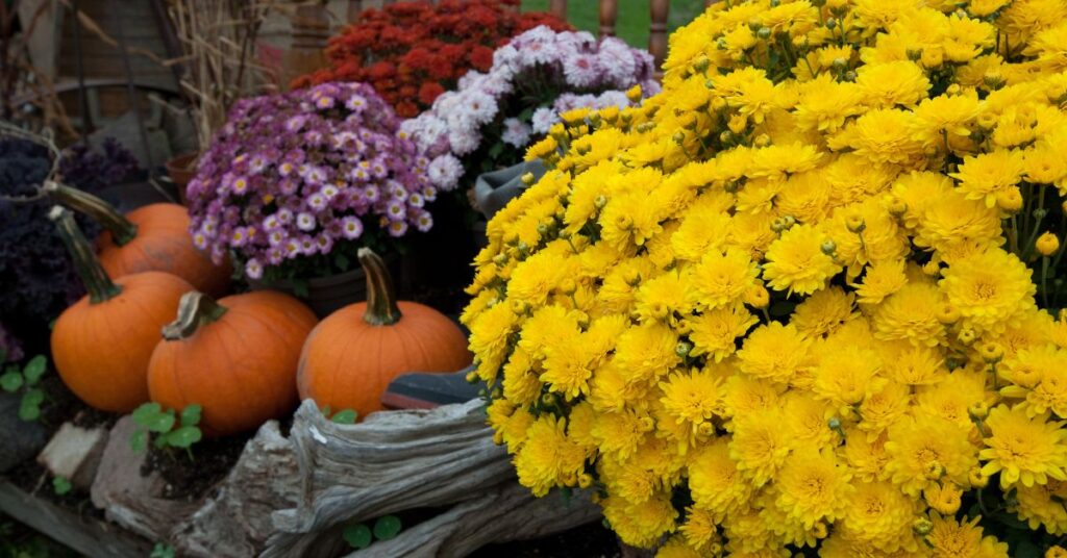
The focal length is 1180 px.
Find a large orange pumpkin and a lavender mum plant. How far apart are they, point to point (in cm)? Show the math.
Large orange pumpkin: at (109, 328), depth ≈ 158.7 cm
Lavender mum plant: at (525, 98), depth ≈ 163.4 cm
Difference in the image plane ≈ 64.2 cm
Depth difference = 163.4 − 158.7 = 4.7 cm
Total distance = √(difference in the image plane² + depth difference²) = √(64.2² + 4.7²) = 64.4 cm
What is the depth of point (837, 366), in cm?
85.6
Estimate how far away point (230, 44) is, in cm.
206.4
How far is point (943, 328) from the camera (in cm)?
85.6
